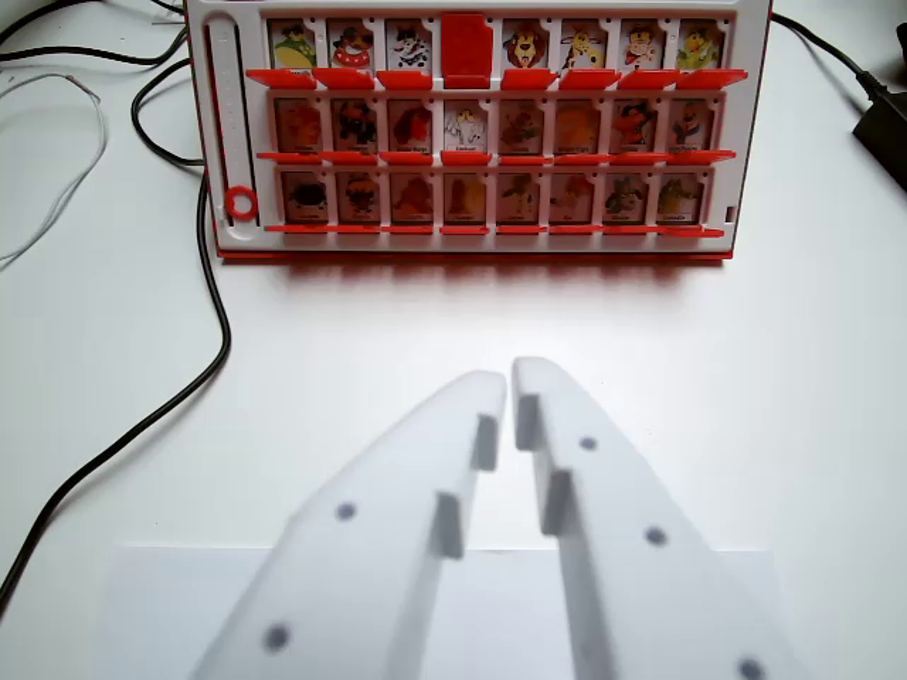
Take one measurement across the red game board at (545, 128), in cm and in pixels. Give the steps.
Real size ≈ 30.5 cm
Edges: (201, 128), (751, 128)
Apparent size = 751 - 201 = 550 px
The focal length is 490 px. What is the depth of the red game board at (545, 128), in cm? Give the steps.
Distance from the camera = focal length · real size / apparent size = 490 · 30.5 / 550 = 27.2 cm
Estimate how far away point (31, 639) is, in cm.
19.6
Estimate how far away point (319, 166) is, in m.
0.277
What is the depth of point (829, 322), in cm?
27.9
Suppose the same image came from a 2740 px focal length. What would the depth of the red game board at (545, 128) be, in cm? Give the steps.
Distance from the camera = focal length · real size / apparent size = 2740 · 30.5 / 550 = 151.9 cm
